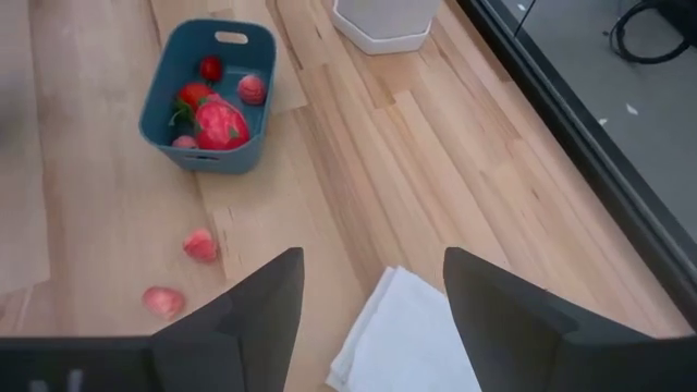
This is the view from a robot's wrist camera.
<question>Would turning the camera left swing it away from or toward the red strawberry located at (199, 244)?</question>
<answer>Toward</answer>
<question>Which way should the wrist camera pan, left or right, to push the red strawberry located at (199, 244) out of the image soonest?</question>
<answer>Right</answer>
